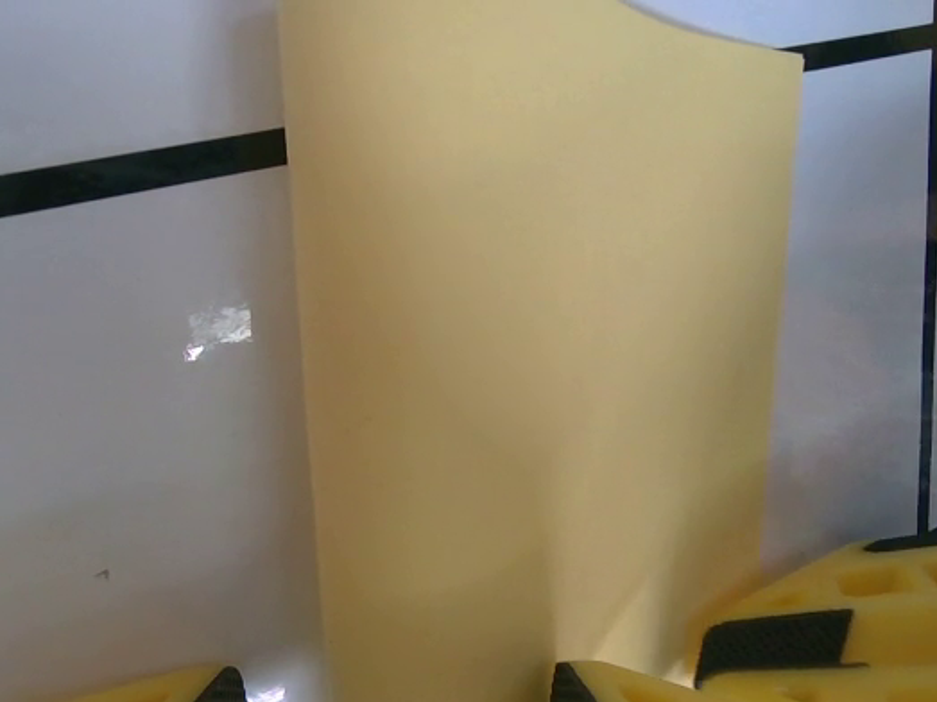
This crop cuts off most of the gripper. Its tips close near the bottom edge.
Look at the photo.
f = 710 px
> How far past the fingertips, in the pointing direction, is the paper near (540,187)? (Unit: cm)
2.6
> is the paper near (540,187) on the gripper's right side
Yes.
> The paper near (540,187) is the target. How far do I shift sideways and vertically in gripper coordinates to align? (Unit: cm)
right by 1.8, up by 6.0
